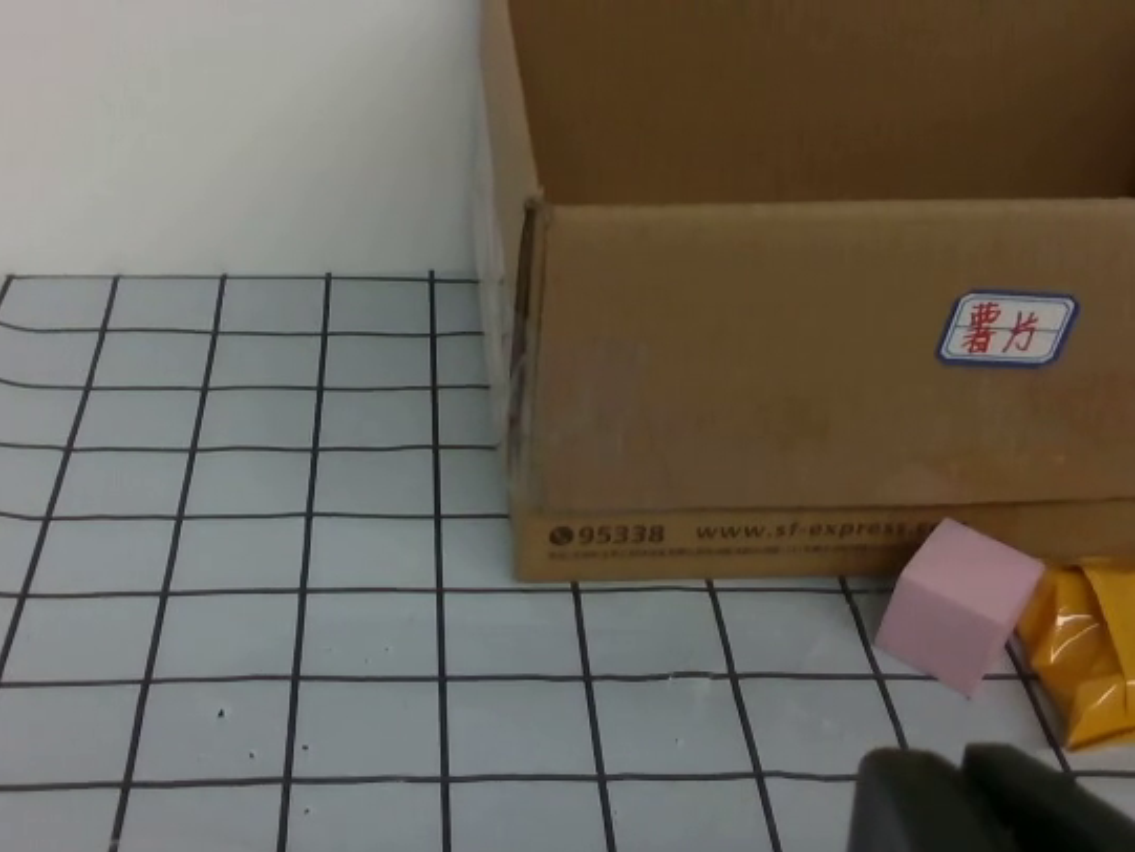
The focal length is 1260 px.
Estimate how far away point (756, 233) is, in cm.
35.1
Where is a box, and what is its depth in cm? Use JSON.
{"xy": [806, 250], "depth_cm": 35.5}
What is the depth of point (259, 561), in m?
0.462
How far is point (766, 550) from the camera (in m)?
0.443
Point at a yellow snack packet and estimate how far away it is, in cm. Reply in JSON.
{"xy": [1077, 628], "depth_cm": 41.0}
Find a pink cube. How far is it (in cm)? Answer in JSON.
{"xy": [964, 588], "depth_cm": 40.5}
